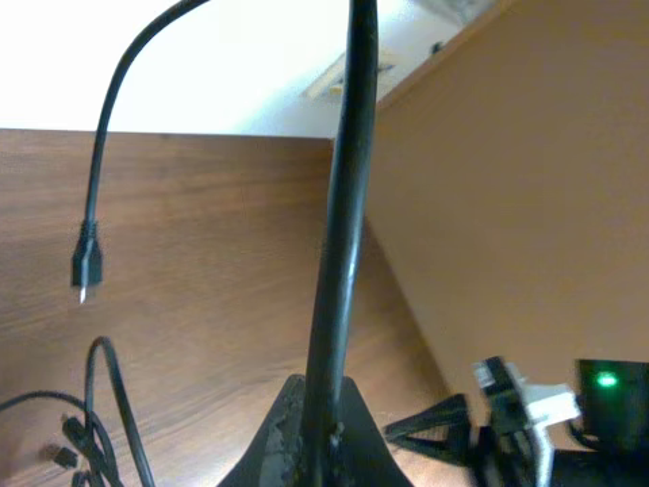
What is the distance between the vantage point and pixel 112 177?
1.998 ft

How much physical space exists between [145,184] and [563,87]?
0.68 meters

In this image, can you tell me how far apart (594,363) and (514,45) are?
620mm

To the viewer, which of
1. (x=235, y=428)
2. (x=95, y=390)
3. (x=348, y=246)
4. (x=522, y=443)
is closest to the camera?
(x=348, y=246)

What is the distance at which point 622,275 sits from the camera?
699 mm

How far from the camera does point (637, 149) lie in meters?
0.66

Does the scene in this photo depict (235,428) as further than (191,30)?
Yes

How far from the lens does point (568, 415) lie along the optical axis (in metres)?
0.31

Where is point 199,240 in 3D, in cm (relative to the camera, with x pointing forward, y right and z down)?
(66.4, -18.8, -0.5)

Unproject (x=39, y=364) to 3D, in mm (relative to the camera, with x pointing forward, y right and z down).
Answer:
(463, -301, 128)

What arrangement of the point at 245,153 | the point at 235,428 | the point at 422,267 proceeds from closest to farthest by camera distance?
the point at 235,428, the point at 245,153, the point at 422,267

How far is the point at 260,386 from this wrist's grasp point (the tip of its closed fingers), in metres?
0.57

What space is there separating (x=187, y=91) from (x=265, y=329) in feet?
1.21

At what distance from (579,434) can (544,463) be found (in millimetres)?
49

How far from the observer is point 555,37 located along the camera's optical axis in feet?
2.35

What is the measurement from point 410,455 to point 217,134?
2.188 feet

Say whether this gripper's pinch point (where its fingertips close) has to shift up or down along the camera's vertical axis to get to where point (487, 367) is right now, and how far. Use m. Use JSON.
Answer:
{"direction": "down", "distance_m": 0.057}

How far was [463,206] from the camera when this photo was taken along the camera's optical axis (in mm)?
860

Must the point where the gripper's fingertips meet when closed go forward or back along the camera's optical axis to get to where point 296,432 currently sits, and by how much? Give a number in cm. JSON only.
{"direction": "back", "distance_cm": 2.7}

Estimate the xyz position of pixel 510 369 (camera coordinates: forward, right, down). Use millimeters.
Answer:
(310, 133, 90)

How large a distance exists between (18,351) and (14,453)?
0.326ft

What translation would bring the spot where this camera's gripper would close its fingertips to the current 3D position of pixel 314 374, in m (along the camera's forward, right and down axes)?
(-0.020, -0.002, -0.012)

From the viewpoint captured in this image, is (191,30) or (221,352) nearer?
(191,30)

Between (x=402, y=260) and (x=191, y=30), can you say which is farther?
(x=402, y=260)

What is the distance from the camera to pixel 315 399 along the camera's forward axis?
2.91 inches

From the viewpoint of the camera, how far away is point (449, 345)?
3.048 ft

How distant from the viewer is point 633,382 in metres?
0.32
